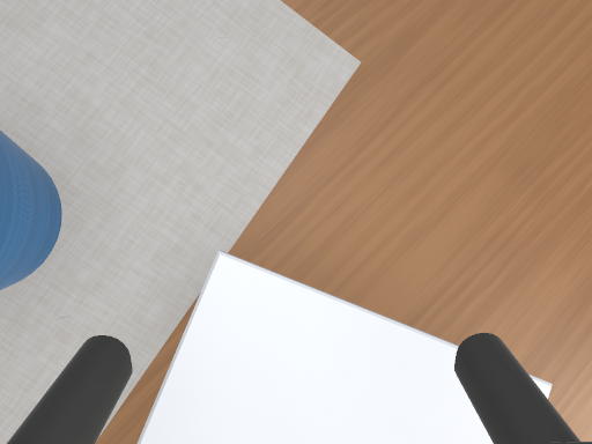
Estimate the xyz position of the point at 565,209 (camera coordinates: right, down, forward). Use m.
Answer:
(0.140, -0.006, 0.216)

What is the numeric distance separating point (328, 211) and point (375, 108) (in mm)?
56

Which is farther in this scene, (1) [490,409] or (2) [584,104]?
(2) [584,104]

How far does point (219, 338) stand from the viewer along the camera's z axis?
0.111 metres

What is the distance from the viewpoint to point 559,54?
0.727ft

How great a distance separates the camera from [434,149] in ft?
0.674

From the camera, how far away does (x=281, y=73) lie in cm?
19.4

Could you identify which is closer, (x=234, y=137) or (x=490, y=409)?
(x=490, y=409)

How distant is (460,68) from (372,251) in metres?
0.104

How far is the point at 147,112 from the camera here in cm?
18.2

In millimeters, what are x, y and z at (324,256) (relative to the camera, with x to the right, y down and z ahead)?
(13, 16, 192)

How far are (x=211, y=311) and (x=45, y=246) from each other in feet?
0.296

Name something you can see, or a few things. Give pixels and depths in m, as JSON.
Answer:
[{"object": "box", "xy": [305, 371], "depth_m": 0.114}]

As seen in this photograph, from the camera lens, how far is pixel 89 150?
177 millimetres

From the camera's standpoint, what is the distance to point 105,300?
0.572 feet

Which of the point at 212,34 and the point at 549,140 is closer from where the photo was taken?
the point at 212,34

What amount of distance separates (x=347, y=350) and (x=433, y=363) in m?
0.026

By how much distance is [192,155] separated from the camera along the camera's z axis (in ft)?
0.606
